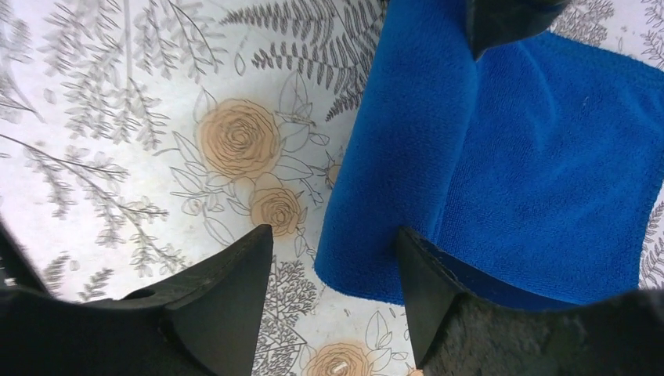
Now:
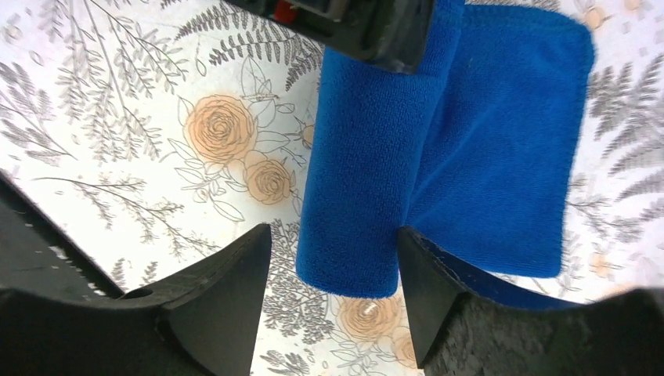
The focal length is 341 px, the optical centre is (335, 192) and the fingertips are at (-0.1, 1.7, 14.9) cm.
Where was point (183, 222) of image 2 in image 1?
[161, 231]
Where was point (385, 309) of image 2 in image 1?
[355, 370]
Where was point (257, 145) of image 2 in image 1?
[275, 169]
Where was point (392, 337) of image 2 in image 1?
out of view
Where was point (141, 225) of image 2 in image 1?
[105, 223]
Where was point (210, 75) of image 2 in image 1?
[247, 77]
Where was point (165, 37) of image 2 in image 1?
[208, 17]
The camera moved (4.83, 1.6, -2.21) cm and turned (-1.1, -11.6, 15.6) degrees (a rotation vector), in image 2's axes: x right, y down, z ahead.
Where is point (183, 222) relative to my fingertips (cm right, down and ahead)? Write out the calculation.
Same point in image 1: (161, 231)
Lens distortion: small
Without the rotation = (161, 231) rotated by (1.1, 11.6, -15.6) degrees = (255, 255)
Shift in x = 255 - 183 = 72 px
Pixels from centre = 255 - 335 = -80 px
Depth = (focal length * move right - pixels from centre * move ahead) / shift = (341 * 4.83 - (-80) * (-2.21)) / 72 = (1647.03 - 176.8) / 72 = 1470.23 / 72 = 20.4 cm
Right of the camera = (x - centre x) * depth / focal length = (183 - 335) * 20.4 / 341 = -9.1 cm
Down from the camera = (y - centre y) * depth / focal length = (222 - 192) * 20.4 / 341 = 1.8 cm
From the fingertips = (right, down, depth) - fingertips = (-9.1, 1.8, 20.4) - (-0.1, 1.7, 14.9) = (-9.0, 0.1, 5.5) cm
Between the fingers? no
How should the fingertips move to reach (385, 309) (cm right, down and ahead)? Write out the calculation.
Same point in image 1: (355, 370)
Lens distortion: small
Without the rotation = (355, 370) rotated by (1.1, 11.6, -15.6) degrees = (474, 348)
Shift in x = 474 - 385 = 89 px
Pixels from centre = 474 - 335 = 139 px
Depth = (focal length * move right - pixels from centre * move ahead) / shift = (341 * 4.83 - 139 * (-2.21)) / 89 = (1647.03 - (-307.19)) / 89 = 1954.22 / 89 = 22.0 cm
Right of the camera = (x - centre x) * depth / focal length = (385 - 335) * 22.0 / 341 = 3.2 cm
Down from the camera = (y - centre y) * depth / focal length = (309 - 192) * 22.0 / 341 = 7.5 cm
From the fingertips = (right, down, depth) - fingertips = (3.2, 7.5, 22.0) - (-0.1, 1.7, 14.9) = (3.3, 5.8, 7.1) cm
Between the fingers? no
